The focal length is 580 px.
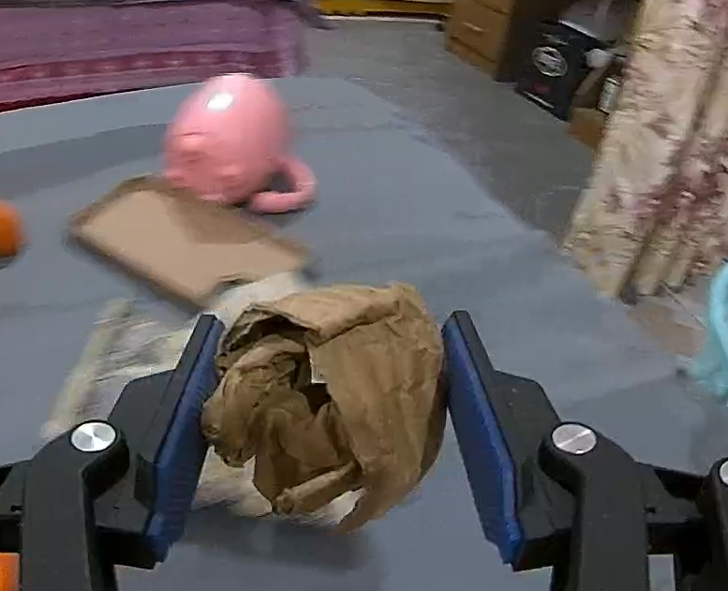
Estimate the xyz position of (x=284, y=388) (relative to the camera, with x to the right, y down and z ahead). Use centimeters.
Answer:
(-1.4, 1.7, 10.2)

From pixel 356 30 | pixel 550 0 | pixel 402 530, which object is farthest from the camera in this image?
pixel 356 30

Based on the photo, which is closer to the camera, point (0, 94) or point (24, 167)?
point (24, 167)

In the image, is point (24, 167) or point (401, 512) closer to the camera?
point (401, 512)

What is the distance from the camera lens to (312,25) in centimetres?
118.0

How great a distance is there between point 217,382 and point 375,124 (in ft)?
1.414

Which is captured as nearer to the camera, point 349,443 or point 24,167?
point 349,443

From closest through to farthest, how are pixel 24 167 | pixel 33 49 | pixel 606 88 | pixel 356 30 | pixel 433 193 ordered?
pixel 24 167 < pixel 433 193 < pixel 33 49 < pixel 606 88 < pixel 356 30

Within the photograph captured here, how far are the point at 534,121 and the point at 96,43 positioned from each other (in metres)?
1.445

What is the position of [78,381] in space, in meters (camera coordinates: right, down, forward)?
(-0.123, 0.042, 0.230)

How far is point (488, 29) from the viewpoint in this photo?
6.888 ft

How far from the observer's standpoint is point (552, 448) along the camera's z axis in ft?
0.249

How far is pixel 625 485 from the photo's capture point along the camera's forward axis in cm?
6.8

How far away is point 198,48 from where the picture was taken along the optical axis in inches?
43.96

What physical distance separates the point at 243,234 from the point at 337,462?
27.0cm

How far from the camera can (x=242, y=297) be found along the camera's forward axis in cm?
26.8

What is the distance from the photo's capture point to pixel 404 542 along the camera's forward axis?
227 mm

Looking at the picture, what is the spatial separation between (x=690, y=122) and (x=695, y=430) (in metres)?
0.744

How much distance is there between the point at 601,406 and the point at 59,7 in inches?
45.57

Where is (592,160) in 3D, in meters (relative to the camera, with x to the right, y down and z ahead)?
(0.739, -0.407, 1.721)

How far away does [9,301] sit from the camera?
0.283m

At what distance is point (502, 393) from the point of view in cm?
9.3

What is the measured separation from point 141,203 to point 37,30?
35.32 inches
